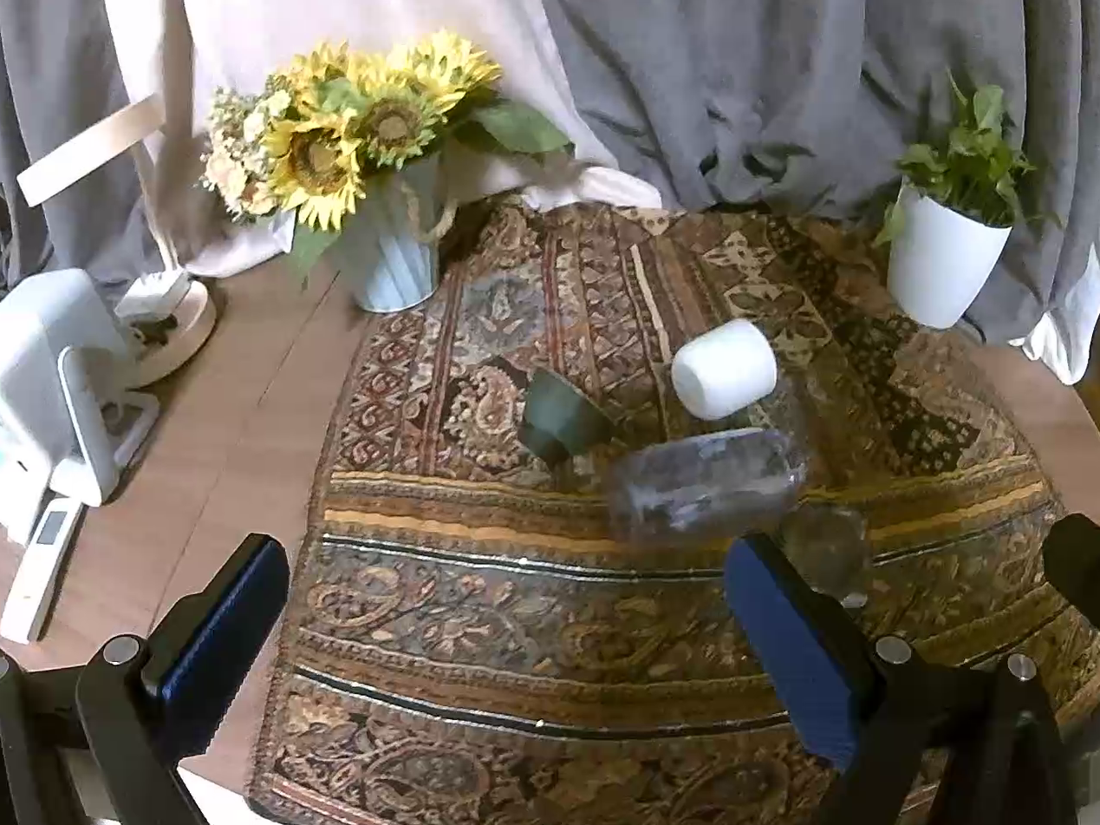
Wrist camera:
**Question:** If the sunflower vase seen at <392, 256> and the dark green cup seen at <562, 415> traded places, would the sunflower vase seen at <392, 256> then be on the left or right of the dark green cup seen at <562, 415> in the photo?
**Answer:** right

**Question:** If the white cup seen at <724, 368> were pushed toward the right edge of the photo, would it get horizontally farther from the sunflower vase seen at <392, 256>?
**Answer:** yes

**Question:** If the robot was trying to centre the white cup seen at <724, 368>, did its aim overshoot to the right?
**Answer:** no

